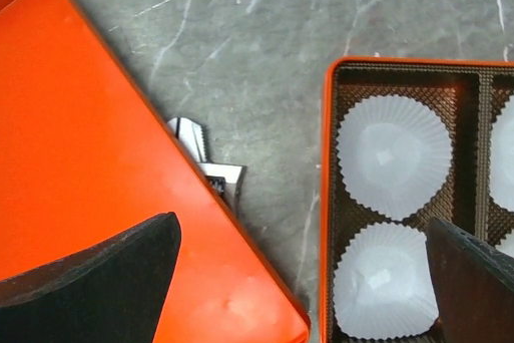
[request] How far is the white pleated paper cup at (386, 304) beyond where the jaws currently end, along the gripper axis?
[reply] 2.0 inches
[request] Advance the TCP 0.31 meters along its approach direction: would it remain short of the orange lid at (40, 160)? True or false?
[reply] False
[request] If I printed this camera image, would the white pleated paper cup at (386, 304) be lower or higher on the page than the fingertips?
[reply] Lower
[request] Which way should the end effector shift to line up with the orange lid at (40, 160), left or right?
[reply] Left
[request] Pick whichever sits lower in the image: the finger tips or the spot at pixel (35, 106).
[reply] The finger tips
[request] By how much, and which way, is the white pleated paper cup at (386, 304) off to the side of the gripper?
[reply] Right by 2.2 inches
